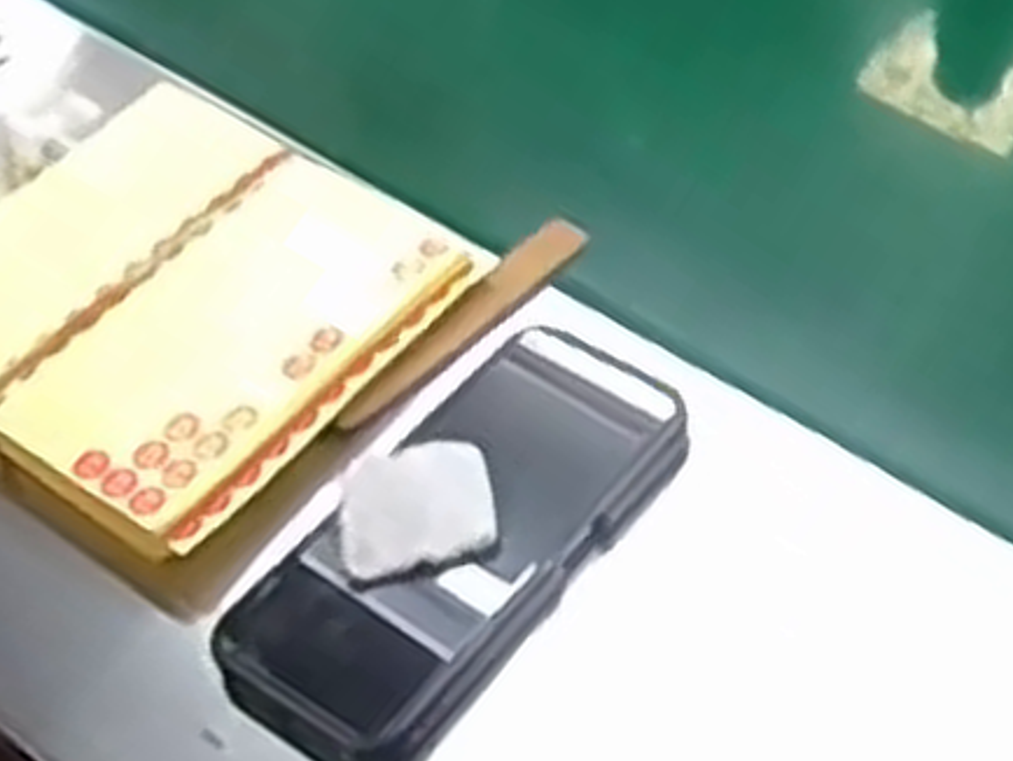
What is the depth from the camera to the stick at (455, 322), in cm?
65.8
